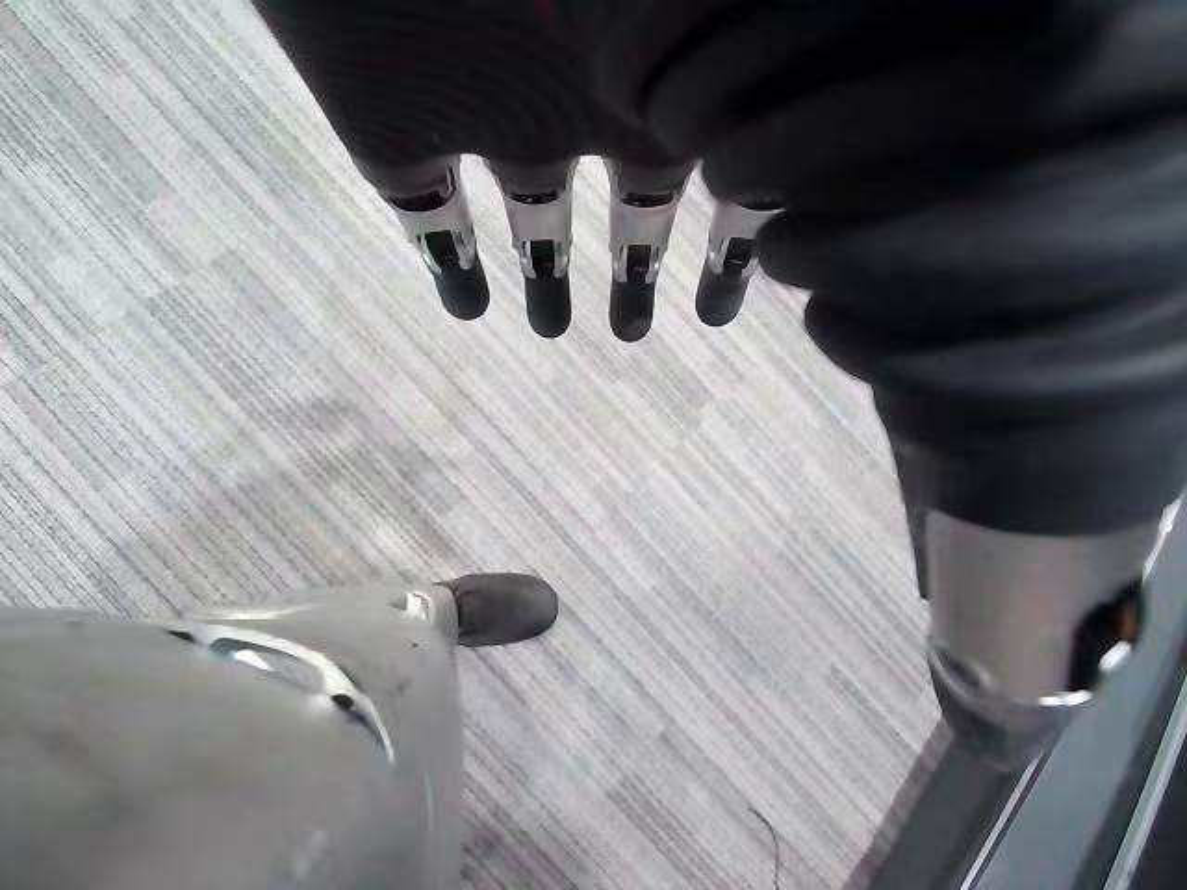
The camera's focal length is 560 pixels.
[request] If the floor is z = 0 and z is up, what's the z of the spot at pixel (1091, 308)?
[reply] ~0.543 m
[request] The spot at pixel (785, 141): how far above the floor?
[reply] ~0.535 m
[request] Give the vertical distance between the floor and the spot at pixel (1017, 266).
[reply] ~0.542 m
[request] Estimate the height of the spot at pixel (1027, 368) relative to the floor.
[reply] ~0.536 m
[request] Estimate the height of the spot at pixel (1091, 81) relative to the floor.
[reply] ~0.554 m
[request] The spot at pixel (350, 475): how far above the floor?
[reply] ~0.000 m
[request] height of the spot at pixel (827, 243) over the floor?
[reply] ~0.530 m
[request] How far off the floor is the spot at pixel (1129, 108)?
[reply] ~0.553 m
